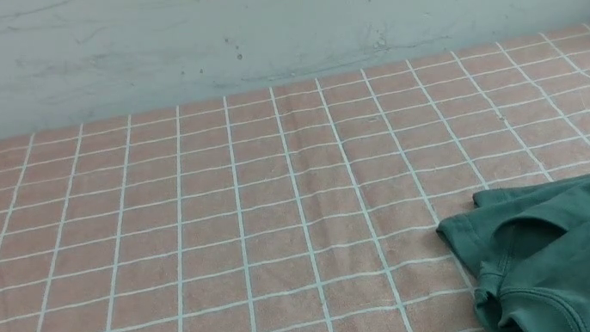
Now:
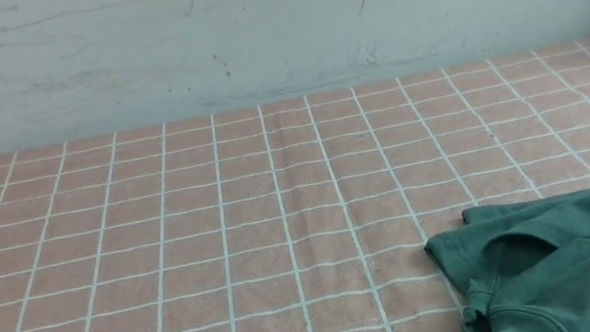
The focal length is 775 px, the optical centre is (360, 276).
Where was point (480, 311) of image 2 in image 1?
[491, 293]
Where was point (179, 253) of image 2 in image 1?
[196, 234]
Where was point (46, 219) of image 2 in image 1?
[65, 201]
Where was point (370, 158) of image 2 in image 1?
[381, 141]
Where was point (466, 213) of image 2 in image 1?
[477, 196]
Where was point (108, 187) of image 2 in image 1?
[125, 169]
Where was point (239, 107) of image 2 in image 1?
[252, 89]
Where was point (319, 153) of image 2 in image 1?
[331, 136]
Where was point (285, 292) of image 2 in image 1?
[301, 273]
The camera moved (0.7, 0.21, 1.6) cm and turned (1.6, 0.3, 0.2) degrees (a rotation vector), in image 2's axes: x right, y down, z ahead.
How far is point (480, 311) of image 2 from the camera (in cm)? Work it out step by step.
Match in image 1: (491, 293)
Lens distortion: small
With the camera's turn undone = (491, 293) rotated by (-1.6, -0.3, -0.2) degrees = (487, 314)
Disparity in x = 487 - 480 = 7 px, too small to triangulate
Depth by eye ≈ 44.8 cm
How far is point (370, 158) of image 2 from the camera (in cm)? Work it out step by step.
Match in image 1: (381, 141)
Lens distortion: small
With the camera's turn undone = (381, 141) rotated by (-1.6, -0.3, -0.2) degrees = (376, 163)
Disparity in x = 376 - 370 = 6 px, too small to triangulate
Depth by eye ≈ 66.9 cm
